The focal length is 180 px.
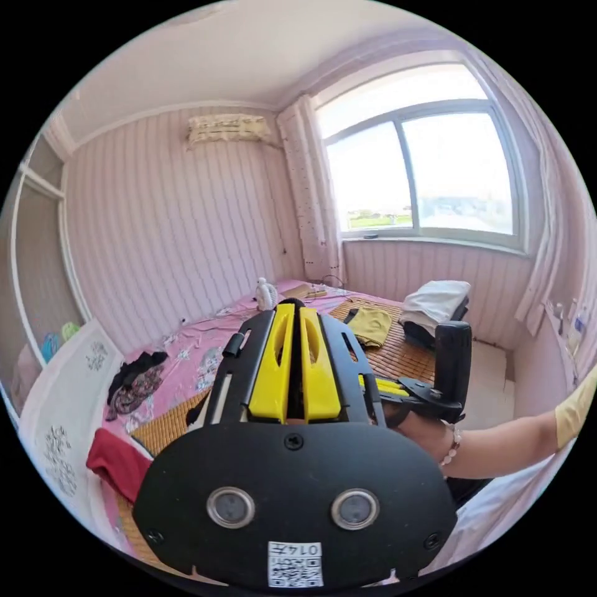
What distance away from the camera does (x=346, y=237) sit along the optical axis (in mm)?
2478

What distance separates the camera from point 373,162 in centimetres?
174.4

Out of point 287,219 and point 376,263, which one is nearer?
point 376,263

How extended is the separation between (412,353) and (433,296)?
0.359 metres

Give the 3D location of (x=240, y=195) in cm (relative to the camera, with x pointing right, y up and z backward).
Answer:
(-86.1, 155.4, -211.8)

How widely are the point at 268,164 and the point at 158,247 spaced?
2022 millimetres

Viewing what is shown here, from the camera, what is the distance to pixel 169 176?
1.438m

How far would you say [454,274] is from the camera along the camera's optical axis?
4.638 ft

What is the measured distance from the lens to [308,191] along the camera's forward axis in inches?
92.04

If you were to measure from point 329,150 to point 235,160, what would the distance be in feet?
4.702

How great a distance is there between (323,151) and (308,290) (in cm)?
204.2

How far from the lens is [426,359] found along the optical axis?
83.8 centimetres

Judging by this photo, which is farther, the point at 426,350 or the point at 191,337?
the point at 191,337

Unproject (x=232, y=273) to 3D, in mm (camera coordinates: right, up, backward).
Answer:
(-979, 455, -2385)

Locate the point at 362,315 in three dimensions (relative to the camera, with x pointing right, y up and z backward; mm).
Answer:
(479, -82, -1302)

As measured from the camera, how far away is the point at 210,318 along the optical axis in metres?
2.065

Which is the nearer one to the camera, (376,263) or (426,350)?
(426,350)

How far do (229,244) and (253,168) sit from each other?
1226 millimetres

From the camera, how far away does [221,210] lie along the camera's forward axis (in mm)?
2031

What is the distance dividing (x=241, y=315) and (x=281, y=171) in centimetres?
236.2

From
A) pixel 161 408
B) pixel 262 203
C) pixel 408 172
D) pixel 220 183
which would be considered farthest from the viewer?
pixel 262 203

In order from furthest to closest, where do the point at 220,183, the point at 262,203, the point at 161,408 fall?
the point at 262,203, the point at 220,183, the point at 161,408

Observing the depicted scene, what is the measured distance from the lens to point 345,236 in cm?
249.6
